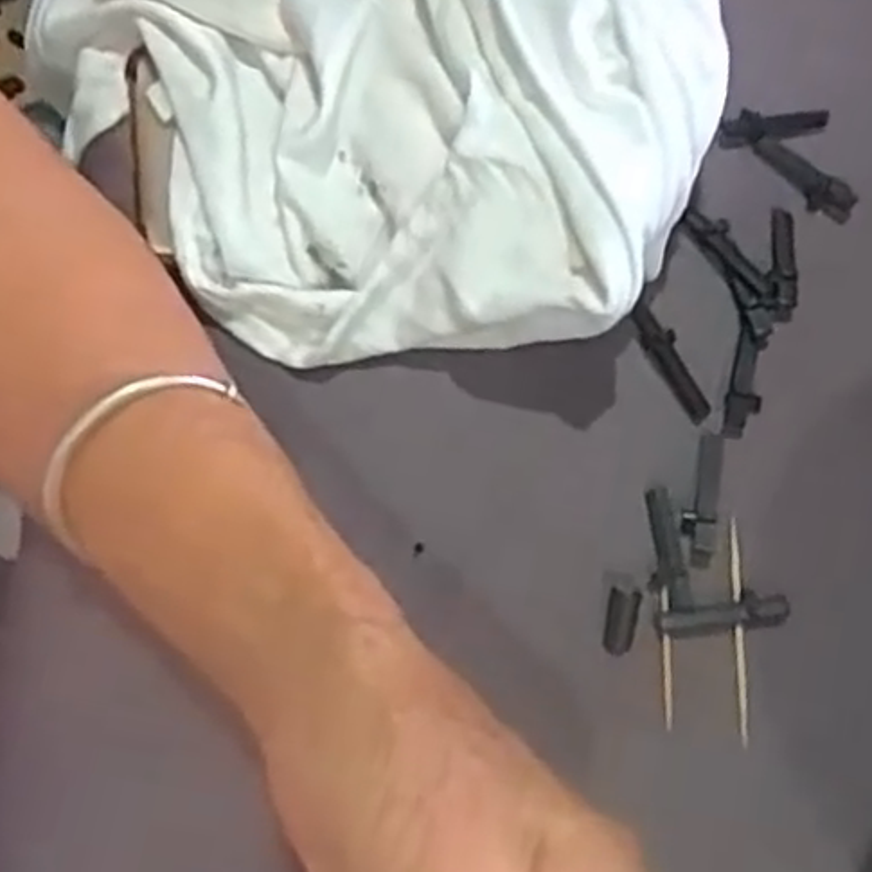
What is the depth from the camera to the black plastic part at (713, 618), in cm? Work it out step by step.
Opposite edges: (655, 622), (789, 605)
True size parallel to the image plane ≈ 3.7 cm
Size in pixels = √((789 − 655)² + (622 − 605)²) = 135 px
Focal length ≈ 1180 px
Depth = focal length × true size / size in pixels = 1180 × 3.7 / 135 = 32.3 cm
